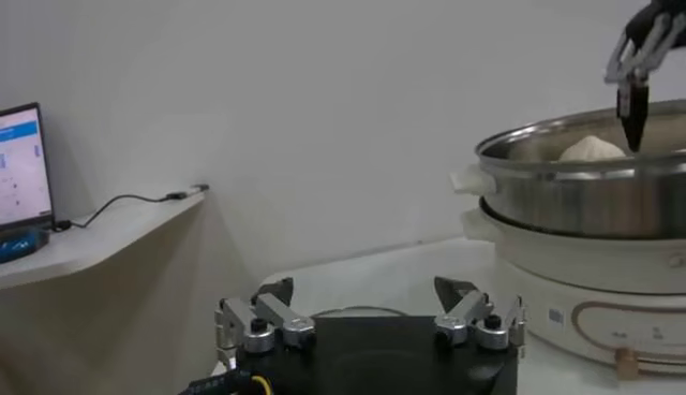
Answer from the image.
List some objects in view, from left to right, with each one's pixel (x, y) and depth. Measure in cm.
1. white steamed bun: [590, 148]; 44.7 cm
2. white electric steamer pot: [594, 252]; 31.8 cm
3. stainless steel steamer basket: [642, 195]; 28.0 cm

